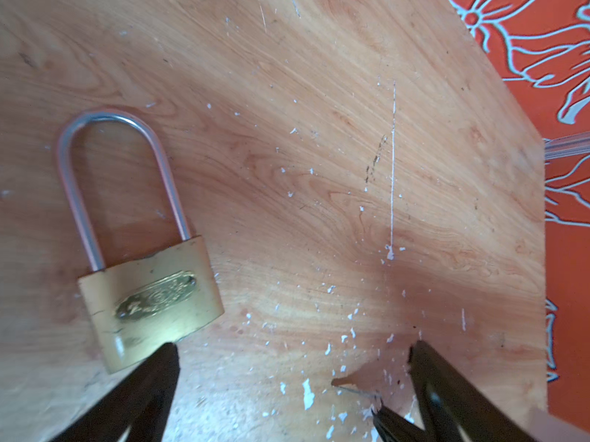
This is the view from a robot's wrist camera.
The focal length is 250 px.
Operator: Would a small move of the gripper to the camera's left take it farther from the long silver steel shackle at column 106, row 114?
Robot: no
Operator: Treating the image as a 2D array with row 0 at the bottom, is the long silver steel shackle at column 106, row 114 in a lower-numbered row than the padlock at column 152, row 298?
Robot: no
